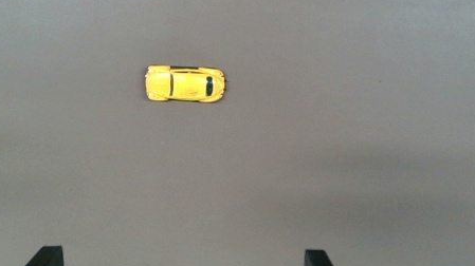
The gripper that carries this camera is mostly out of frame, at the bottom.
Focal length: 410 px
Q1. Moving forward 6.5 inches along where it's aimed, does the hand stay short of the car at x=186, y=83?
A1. yes

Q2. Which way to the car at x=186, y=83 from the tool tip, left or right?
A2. It's left for the car at x=186, y=83.

